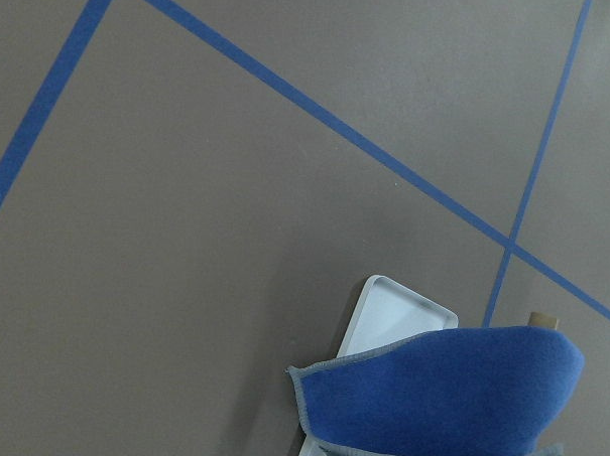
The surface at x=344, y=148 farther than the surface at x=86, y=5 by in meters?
approximately 0.094 metres
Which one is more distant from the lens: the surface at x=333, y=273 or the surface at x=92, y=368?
the surface at x=333, y=273
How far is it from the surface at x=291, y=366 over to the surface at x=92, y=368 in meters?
approximately 0.134 metres
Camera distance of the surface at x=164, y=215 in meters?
approximately 0.291 metres
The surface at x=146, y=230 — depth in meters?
approximately 0.285 metres
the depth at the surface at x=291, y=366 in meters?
approximately 0.339 metres
